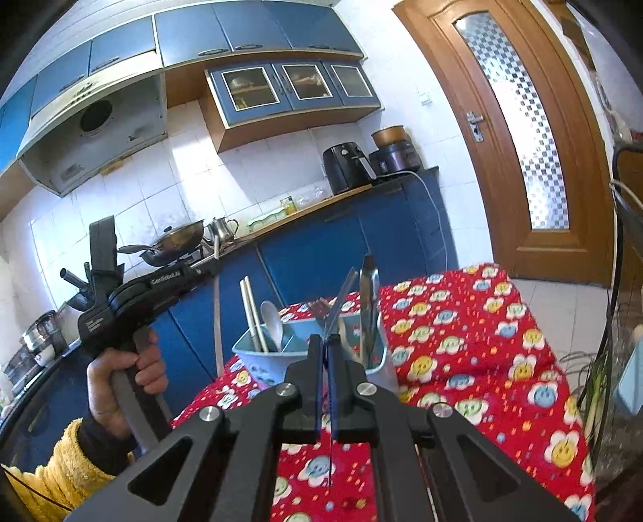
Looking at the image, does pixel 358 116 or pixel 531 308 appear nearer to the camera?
pixel 531 308

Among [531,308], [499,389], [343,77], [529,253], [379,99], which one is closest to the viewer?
[499,389]

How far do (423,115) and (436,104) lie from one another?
0.126m

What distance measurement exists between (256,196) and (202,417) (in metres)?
1.404

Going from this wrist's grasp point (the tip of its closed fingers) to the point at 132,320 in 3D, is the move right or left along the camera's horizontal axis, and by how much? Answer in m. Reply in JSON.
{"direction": "left", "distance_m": 0.158}

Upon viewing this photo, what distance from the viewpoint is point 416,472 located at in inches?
1.68

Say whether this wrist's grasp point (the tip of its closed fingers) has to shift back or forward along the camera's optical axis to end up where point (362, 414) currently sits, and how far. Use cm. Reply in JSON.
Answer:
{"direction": "back", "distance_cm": 5.7}

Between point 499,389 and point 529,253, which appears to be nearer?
point 499,389

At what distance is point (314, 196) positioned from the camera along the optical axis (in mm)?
1257

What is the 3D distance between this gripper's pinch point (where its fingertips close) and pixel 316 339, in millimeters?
12

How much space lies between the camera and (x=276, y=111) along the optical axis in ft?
3.339

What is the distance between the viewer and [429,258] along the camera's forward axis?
4.507ft

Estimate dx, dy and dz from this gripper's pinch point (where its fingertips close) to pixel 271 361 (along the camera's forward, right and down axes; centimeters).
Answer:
(13.9, -6.0, 5.9)

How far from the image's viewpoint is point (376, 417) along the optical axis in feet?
0.212

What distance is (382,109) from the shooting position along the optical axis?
1392mm

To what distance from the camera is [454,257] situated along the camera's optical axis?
154.4 centimetres

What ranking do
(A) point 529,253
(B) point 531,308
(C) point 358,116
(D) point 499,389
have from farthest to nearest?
(C) point 358,116 > (A) point 529,253 > (B) point 531,308 > (D) point 499,389

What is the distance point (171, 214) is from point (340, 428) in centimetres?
135.5

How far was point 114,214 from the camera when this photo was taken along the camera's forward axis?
0.919 meters

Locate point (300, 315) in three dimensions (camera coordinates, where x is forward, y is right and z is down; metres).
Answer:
(0.590, -0.053, 0.089)

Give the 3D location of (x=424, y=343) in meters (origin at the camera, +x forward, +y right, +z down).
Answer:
(0.326, 0.147, 0.093)

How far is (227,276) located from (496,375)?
79.9 cm

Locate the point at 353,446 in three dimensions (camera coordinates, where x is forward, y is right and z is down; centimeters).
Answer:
(21.9, 3.3, 18.1)

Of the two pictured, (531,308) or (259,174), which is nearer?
(531,308)

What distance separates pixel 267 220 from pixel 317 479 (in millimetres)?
1229

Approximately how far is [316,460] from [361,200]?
1038 mm

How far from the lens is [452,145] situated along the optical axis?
3.861 feet
